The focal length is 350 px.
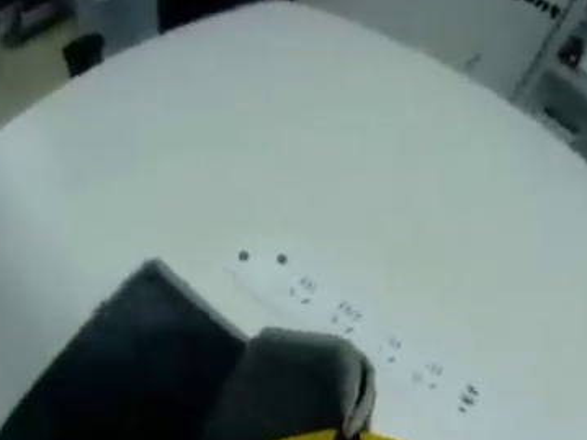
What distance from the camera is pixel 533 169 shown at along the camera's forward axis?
0.448 meters

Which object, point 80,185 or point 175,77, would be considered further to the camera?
point 175,77

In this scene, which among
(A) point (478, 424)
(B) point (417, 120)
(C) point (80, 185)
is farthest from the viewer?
(B) point (417, 120)

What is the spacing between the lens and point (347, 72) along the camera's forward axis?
1.716ft

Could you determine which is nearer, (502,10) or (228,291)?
(228,291)

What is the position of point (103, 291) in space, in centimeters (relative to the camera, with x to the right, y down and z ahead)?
(-16.5, 5.5, 26.3)

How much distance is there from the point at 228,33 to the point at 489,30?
1.930 metres

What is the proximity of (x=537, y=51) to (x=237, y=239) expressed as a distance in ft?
7.339

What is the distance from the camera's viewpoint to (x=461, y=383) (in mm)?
241

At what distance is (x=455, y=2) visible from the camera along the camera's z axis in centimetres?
170.1

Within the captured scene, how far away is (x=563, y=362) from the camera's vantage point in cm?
25.5

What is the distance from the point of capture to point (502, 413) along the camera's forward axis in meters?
0.224

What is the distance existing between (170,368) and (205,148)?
0.793 ft

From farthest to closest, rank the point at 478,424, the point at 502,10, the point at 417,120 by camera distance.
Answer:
the point at 502,10, the point at 417,120, the point at 478,424

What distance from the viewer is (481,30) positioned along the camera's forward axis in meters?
1.729

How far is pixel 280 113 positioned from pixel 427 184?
20.1 centimetres

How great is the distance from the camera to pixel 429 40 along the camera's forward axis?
1.970 metres

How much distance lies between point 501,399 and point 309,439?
241mm

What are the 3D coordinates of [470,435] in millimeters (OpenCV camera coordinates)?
(140, 171, 212)

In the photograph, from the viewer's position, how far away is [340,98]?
1.537ft

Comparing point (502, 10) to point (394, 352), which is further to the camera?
point (502, 10)

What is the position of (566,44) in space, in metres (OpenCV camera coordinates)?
(1.372, -1.027, 1.245)

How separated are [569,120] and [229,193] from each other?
227.1 centimetres
